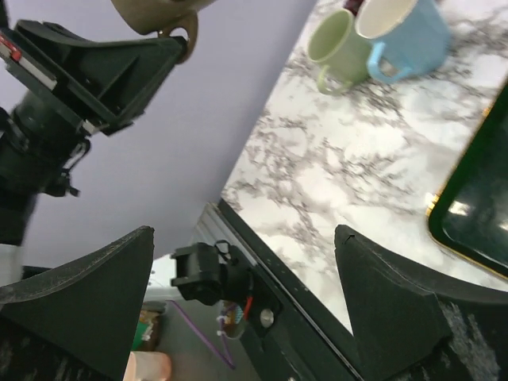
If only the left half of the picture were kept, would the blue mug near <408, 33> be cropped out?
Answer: Yes.
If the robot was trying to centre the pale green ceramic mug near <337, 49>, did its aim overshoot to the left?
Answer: Yes.
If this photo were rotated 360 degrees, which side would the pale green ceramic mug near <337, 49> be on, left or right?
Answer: Right.
